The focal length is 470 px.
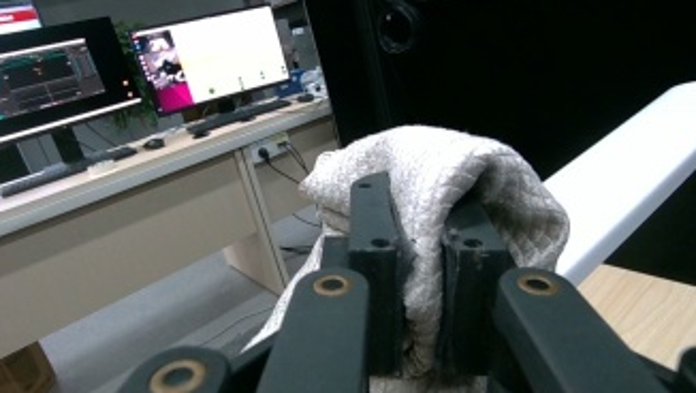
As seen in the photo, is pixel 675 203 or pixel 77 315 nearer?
pixel 675 203

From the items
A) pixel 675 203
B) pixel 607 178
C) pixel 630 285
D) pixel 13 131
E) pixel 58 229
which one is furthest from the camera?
pixel 13 131

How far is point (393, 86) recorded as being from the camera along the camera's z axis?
64.27 inches

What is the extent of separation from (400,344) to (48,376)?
220.3 centimetres

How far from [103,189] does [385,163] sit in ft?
5.271

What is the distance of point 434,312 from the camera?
84 mm

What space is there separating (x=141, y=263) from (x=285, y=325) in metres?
1.763

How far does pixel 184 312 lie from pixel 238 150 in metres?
0.848

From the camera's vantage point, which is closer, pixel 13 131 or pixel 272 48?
pixel 13 131

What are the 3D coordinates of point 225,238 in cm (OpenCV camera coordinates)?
(-47.8, 16.2, 184.4)

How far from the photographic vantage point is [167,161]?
63.84 inches

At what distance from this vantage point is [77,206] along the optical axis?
1482 mm

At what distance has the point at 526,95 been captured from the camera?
51.96 inches

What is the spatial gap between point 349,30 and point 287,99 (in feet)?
2.026

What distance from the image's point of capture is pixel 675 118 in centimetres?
19.0

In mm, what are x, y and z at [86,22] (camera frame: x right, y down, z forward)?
(-1001, -669, 1788)

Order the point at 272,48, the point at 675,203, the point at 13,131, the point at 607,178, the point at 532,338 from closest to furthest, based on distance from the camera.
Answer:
the point at 532,338 → the point at 607,178 → the point at 675,203 → the point at 13,131 → the point at 272,48

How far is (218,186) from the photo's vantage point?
1.780 m

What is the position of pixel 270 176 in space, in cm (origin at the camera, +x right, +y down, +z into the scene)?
(-31.3, -8.4, 189.3)

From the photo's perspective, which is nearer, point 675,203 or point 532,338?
point 532,338

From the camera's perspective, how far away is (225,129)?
6.043 ft

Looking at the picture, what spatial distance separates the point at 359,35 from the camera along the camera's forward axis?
160.0 centimetres

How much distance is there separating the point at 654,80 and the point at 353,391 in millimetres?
1291
